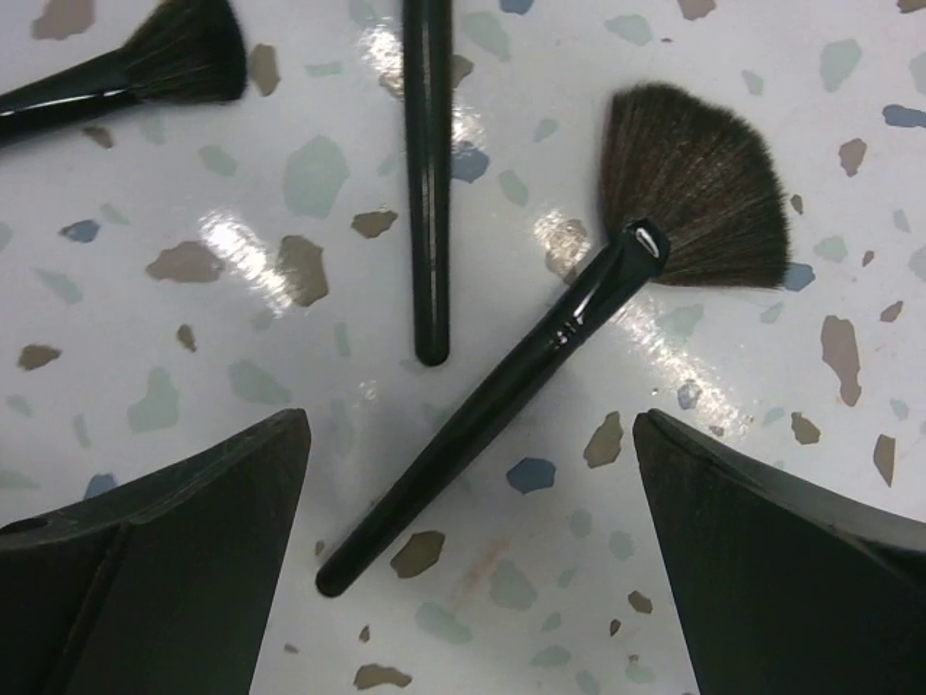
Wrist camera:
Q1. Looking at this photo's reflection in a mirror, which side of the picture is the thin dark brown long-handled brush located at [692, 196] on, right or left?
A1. left

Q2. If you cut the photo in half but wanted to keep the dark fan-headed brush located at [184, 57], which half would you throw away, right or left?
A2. right

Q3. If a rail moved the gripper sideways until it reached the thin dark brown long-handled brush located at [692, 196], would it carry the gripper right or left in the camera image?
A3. right

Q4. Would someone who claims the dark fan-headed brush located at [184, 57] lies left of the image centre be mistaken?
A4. no

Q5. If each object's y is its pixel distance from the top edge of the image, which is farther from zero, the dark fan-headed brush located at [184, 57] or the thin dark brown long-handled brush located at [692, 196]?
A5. the thin dark brown long-handled brush

